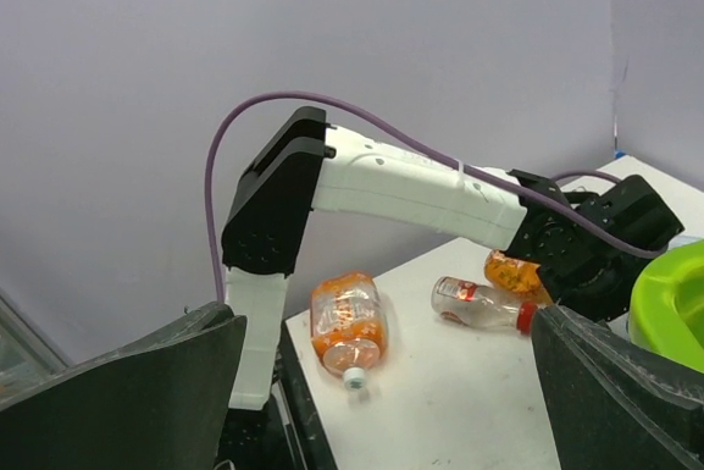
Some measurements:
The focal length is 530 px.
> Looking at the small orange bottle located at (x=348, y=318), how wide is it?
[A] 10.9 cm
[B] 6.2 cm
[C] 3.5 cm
A
